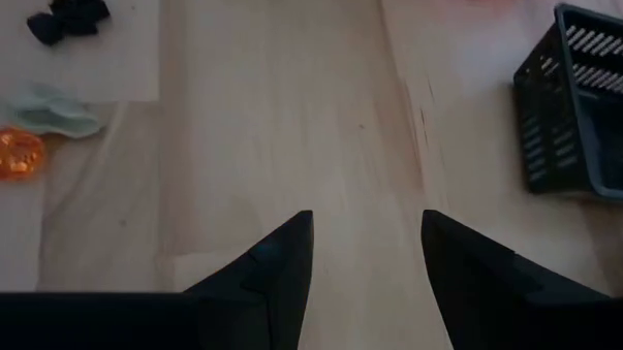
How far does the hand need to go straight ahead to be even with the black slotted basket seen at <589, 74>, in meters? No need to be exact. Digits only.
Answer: 0.14
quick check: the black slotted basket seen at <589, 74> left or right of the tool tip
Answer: right
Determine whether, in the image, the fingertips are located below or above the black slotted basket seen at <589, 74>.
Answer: below
